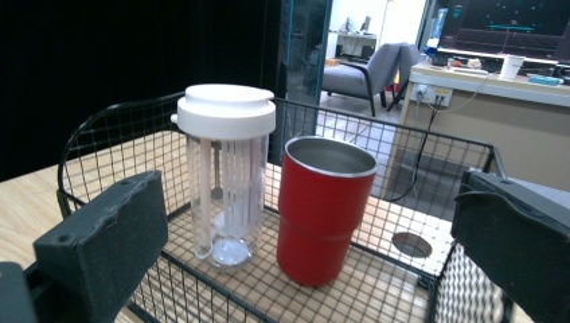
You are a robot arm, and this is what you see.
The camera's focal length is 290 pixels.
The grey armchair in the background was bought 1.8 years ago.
> Need depth of the red cup at column 323, row 207 from the camera. Answer in cm. Reply in plain English.
Looks like 24 cm.
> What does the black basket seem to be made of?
It seems to be made of metal wire.
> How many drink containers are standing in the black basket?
There are two drink containers in the basket.
> please estimate depth for point column 156, row 63
Answer in cm. Reply in plain English.
Looks like 133 cm.
> Quick one: depth of the tumbler at column 225, row 175, in cm? Reply in plain English.
Around 25 cm.
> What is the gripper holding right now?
The gripper isn't holding anything.
> please estimate depth for point column 196, row 209
Answer in cm. Reply in plain English.
It's 27 cm away.
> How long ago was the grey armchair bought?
1.8 years ago
